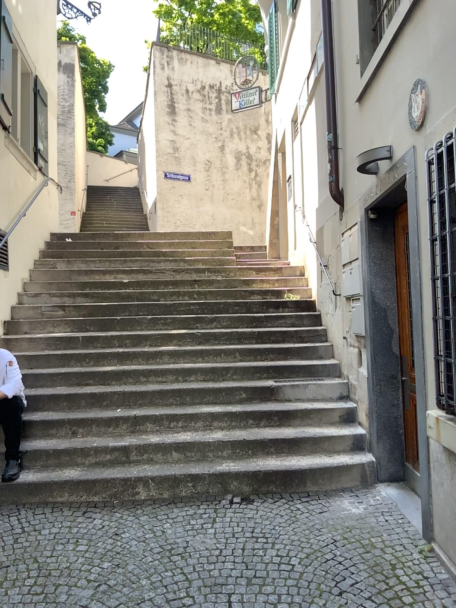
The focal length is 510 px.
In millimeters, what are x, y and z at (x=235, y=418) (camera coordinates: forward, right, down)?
(4520, 55, 1032)

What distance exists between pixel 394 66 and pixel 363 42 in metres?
0.96

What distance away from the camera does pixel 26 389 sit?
4715 mm

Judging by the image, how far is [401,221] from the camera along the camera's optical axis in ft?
11.6

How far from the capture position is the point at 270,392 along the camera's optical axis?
4820 mm

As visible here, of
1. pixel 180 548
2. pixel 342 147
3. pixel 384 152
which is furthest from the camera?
pixel 342 147

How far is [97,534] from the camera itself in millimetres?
3215

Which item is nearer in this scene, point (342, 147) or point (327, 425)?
point (327, 425)

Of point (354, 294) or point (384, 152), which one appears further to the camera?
point (354, 294)

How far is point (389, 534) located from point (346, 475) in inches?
34.0

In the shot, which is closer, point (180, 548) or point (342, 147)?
point (180, 548)

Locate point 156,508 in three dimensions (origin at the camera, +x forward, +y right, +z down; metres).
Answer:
(3.58, -0.51, 1.45)

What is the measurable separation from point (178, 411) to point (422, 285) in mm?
2553

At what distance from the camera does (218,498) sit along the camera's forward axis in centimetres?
371

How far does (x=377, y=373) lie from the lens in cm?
400

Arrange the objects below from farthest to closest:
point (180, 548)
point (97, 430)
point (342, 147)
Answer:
point (342, 147)
point (97, 430)
point (180, 548)

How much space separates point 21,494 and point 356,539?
233 cm

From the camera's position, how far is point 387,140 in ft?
11.1

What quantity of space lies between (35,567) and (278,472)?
1785mm

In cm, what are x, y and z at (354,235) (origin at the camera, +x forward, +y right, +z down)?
(443, 109, -59)

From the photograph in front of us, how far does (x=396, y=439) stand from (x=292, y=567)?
1579 millimetres

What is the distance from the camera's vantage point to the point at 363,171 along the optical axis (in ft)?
13.0

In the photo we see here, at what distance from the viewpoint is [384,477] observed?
396 cm
